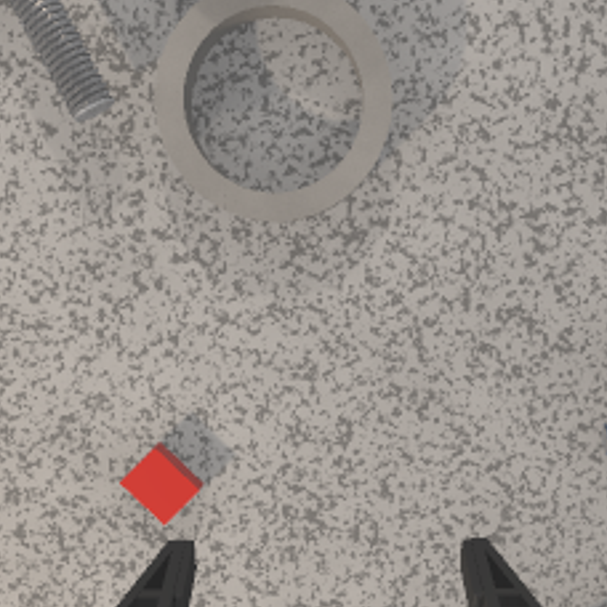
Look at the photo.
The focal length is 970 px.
Based on this photo, what's the distance between the block seen at (161, 483) and point (587, 437)?
(1) 201 millimetres
(2) 409 millimetres
1
Please tell me the depth of point (145, 491) as seen from the camera.
(1) 1505 millimetres
(2) 821 millimetres
(3) 447 millimetres
3
Tell me the distance from the viewpoint to the block seen at (161, 483).
(1) 206 millimetres
(2) 447 millimetres
2
does the camera sit more than 180 millimetres from point (533, 355)
(1) Yes
(2) No
1
